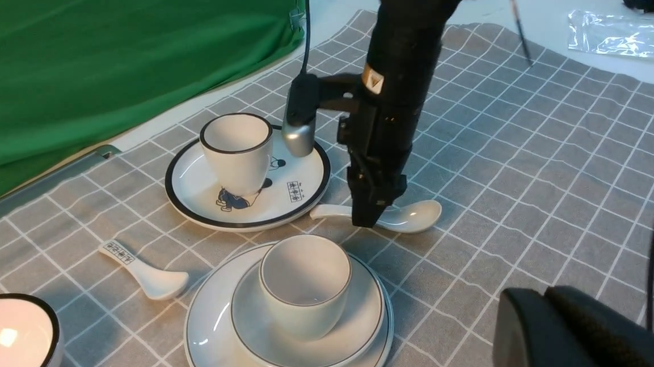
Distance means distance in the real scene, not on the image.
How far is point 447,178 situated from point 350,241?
0.529 feet

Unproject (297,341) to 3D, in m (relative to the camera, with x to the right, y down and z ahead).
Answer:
(-0.025, 0.134, 0.434)

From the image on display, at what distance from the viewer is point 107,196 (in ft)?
1.973

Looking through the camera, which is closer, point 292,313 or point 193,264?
point 292,313

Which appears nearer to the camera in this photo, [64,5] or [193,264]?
[193,264]

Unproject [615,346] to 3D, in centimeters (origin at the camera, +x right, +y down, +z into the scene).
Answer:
(5.1, 2.9, 8.9)

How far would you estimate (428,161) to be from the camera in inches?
25.58

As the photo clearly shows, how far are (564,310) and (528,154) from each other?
600 mm

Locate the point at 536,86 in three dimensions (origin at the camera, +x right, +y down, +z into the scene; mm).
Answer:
(322, -150, 789)

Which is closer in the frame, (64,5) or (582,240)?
(582,240)

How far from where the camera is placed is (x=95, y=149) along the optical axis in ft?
2.194

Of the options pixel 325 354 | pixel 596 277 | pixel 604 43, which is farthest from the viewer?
pixel 604 43

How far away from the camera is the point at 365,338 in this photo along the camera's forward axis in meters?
0.427

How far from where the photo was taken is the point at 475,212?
0.579 metres

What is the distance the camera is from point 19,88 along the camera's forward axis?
1.907ft

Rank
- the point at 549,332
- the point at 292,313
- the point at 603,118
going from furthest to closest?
the point at 603,118 > the point at 292,313 > the point at 549,332

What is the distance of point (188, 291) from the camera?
1.628 feet

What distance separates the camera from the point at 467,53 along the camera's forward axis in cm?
87.0

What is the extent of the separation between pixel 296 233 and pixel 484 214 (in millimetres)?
213

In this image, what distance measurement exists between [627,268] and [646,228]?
0.239 ft

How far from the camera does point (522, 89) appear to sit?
781mm

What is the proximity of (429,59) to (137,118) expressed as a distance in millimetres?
458

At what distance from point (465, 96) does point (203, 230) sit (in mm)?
440
